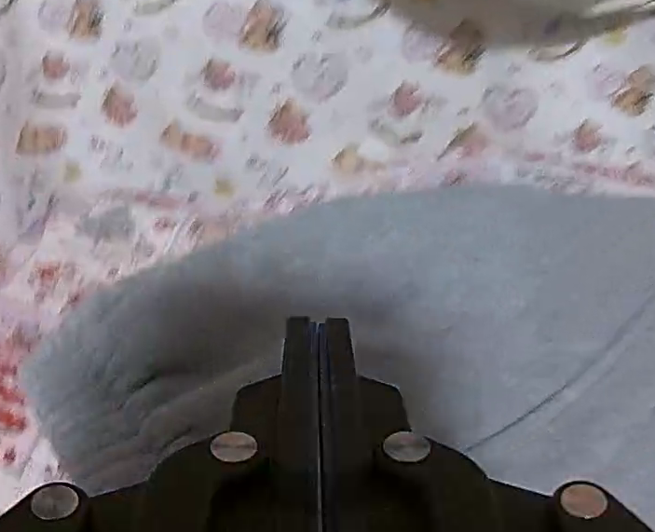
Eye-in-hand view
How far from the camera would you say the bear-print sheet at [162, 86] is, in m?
~0.383 meters

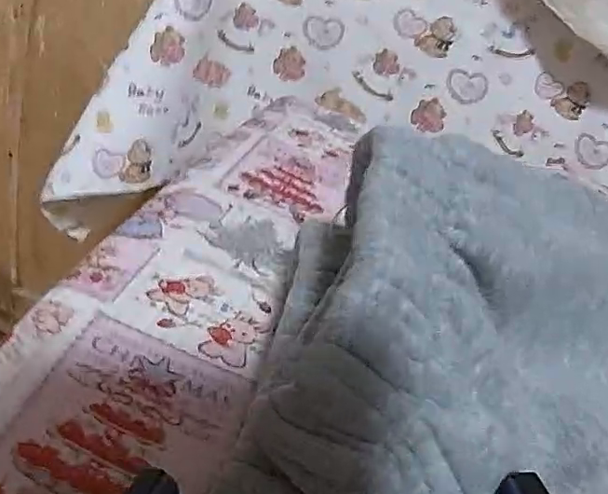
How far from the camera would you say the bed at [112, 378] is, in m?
~0.147 meters

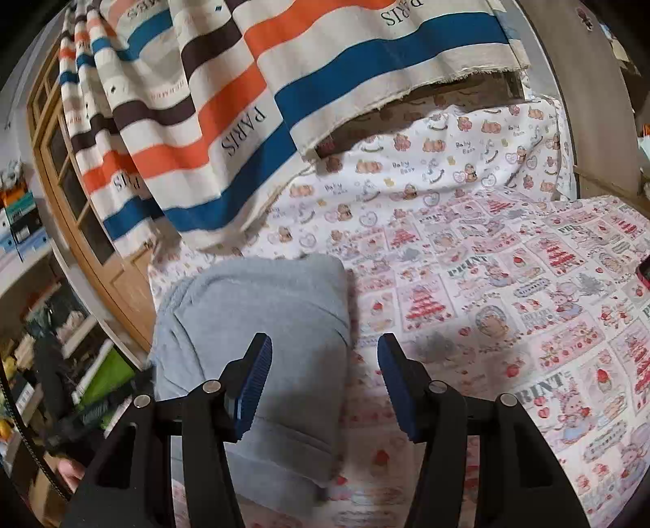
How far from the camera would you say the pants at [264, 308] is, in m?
~0.212 meters

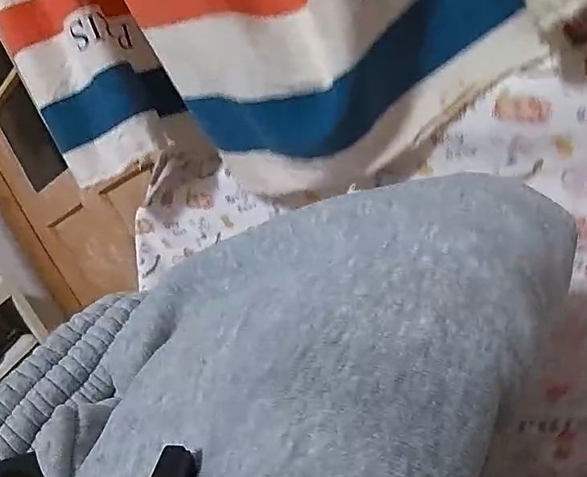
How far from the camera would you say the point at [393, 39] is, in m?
~0.378 meters

